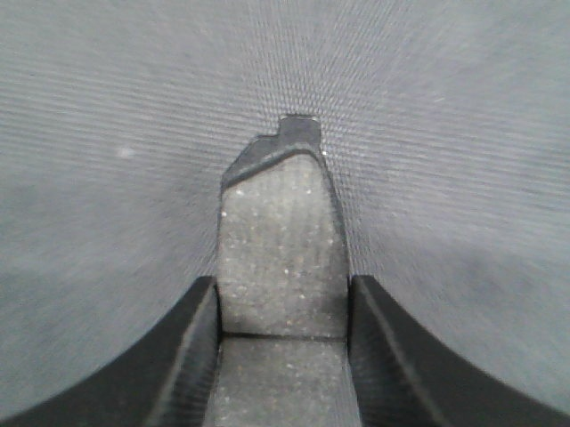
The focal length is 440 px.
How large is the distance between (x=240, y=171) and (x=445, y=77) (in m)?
0.091

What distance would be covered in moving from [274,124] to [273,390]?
0.292 feet

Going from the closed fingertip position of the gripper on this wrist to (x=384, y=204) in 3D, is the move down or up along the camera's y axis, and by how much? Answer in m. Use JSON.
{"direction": "up", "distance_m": 0.028}

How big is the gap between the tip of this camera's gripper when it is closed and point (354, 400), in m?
0.071

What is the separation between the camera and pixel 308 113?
15.9cm

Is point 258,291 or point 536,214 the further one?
point 536,214

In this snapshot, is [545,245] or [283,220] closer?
[283,220]

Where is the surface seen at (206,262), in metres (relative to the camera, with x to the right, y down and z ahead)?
(-0.029, 0.024, 0.164)

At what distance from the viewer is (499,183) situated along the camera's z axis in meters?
0.162

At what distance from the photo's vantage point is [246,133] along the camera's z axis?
0.525 feet

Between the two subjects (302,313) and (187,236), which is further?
(187,236)

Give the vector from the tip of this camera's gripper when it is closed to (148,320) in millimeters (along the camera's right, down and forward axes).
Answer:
(-51, 16, 45)

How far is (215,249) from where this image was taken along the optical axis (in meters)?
0.163

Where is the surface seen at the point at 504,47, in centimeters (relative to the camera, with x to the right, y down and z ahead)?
(7.9, -5.4, 15.9)

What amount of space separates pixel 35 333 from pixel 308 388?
113 millimetres

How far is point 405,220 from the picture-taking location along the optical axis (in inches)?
6.42

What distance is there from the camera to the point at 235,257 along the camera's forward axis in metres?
0.112

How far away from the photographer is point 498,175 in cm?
16.2

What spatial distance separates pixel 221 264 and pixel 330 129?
0.071 metres

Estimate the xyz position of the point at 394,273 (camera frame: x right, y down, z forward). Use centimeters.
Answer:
(4.1, 2.8, 16.5)

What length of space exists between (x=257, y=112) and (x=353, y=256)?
0.209 feet

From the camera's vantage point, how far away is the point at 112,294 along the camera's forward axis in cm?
16.5

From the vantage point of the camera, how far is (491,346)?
168 mm

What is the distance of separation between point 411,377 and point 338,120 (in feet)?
0.344

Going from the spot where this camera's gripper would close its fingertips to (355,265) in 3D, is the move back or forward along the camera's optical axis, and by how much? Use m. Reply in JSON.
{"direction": "forward", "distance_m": 0.044}
